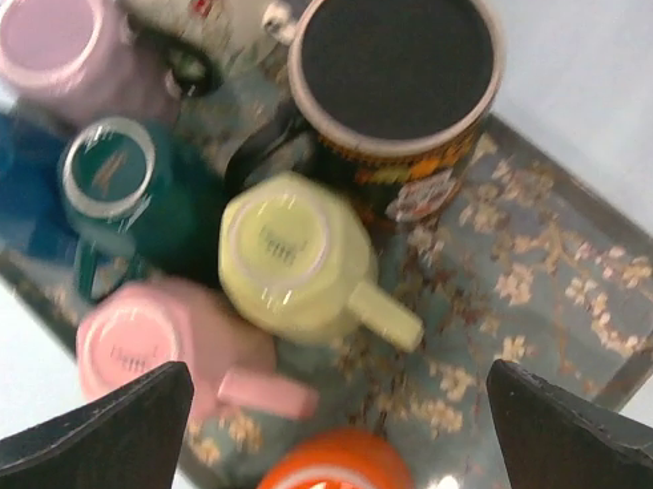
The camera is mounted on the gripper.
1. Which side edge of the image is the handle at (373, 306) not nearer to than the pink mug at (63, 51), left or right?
left
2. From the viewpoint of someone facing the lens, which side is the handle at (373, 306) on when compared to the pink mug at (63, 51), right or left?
left
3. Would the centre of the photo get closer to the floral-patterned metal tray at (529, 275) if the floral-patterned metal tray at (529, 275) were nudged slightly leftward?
yes
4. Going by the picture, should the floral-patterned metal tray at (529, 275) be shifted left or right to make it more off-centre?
right
